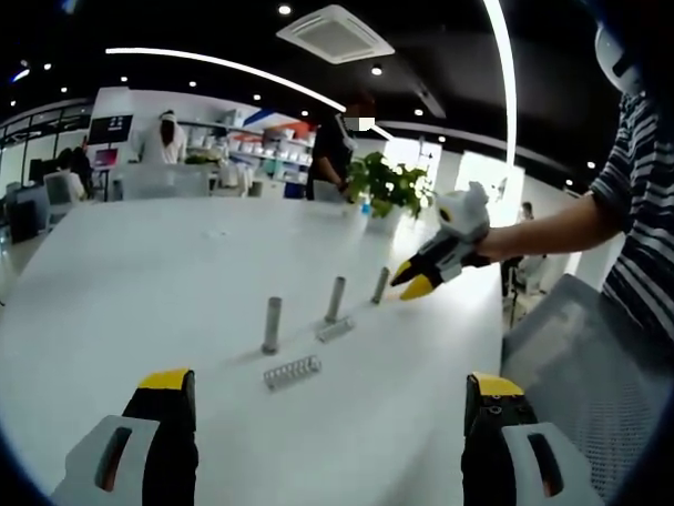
How much is the distance from the potted plant located at column 389, row 185 to the spot at pixel column 512, row 202?
435.2 cm.
How much is the distance from the spot at pixel column 425, row 417 to the spot at pixel column 255, row 457?
14.6 cm.
How much is the distance from the spot at pixel column 322, row 391 to the spot at pixel column 526, row 284?
329.2 cm.
How much is the distance from the spot at pixel column 504, row 119 to the spot at pixel column 235, row 286?
475.3 cm.
